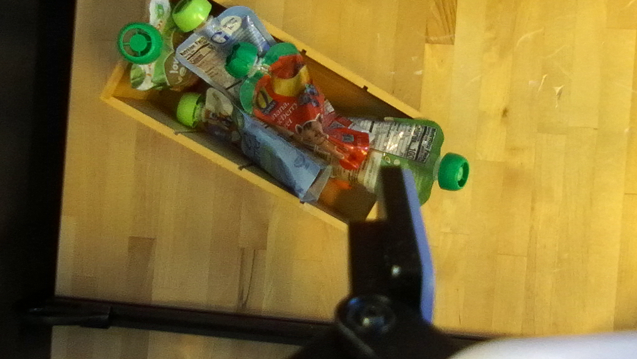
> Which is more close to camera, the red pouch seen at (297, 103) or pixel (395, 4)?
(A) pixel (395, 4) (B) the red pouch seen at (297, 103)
(B) the red pouch seen at (297, 103)
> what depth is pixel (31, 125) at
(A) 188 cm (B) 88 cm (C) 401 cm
(B) 88 cm
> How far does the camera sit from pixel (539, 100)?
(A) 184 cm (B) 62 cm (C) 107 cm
(B) 62 cm
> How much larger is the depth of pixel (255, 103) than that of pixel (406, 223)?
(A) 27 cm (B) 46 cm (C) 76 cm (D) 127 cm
(B) 46 cm
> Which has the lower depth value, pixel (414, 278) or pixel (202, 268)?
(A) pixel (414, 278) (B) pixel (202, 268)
(A) pixel (414, 278)
